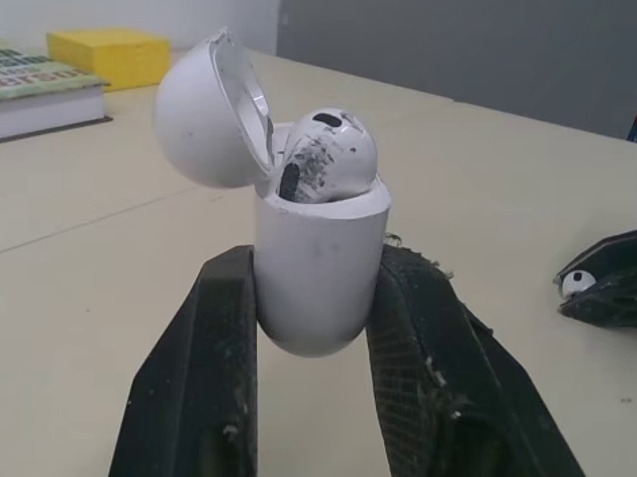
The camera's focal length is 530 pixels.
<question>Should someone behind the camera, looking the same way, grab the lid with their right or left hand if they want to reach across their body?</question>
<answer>Right</answer>
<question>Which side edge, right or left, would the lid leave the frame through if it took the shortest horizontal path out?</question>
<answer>Left</answer>
